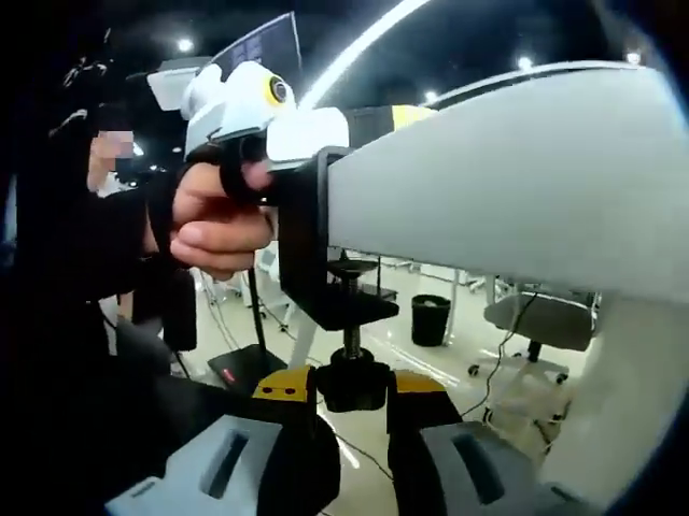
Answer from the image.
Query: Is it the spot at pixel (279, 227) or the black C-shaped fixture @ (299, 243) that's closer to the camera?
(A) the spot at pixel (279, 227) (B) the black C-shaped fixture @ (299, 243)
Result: (B) the black C-shaped fixture @ (299, 243)
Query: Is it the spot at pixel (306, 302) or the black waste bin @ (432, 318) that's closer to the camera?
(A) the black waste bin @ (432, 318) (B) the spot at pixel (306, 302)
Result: (B) the spot at pixel (306, 302)
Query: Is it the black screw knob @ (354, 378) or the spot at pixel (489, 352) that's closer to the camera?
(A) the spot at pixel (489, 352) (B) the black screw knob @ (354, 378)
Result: (B) the black screw knob @ (354, 378)
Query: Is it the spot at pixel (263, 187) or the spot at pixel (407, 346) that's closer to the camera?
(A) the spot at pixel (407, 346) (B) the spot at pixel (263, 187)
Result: (B) the spot at pixel (263, 187)
